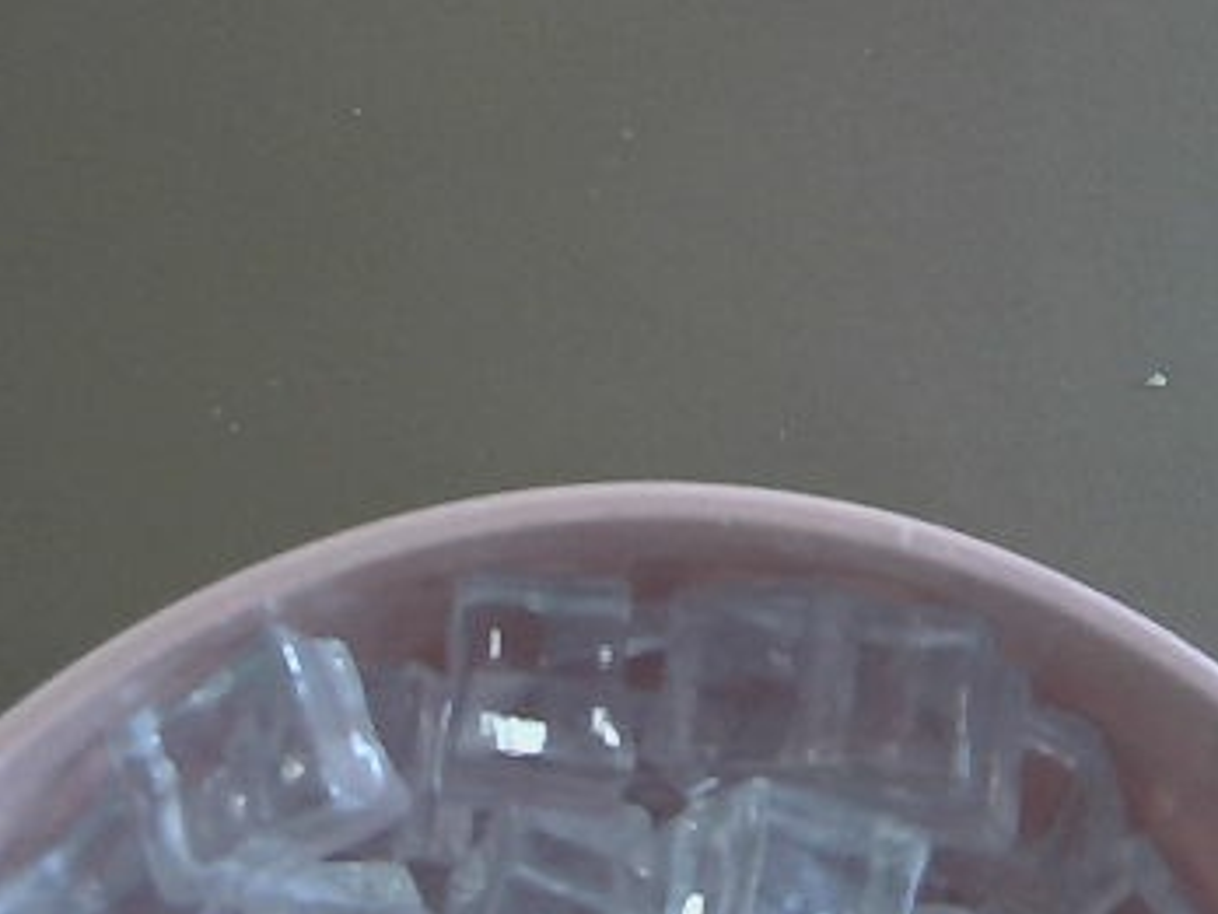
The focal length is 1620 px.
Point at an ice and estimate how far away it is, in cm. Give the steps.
Pixel: (257, 772)
Edge pixels: (138, 809), (367, 712)
Span in the image = sqrt((367 - 138)^2 + (809 - 712)^2) = 249 px
Actual span: about 2.9 cm
Depth = focal length * actual span / span in the image = 1620 * 2.9 / 249 = 18.9 cm
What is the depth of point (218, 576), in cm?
25.8
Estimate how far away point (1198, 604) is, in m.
0.265
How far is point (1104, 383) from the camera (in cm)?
26.9
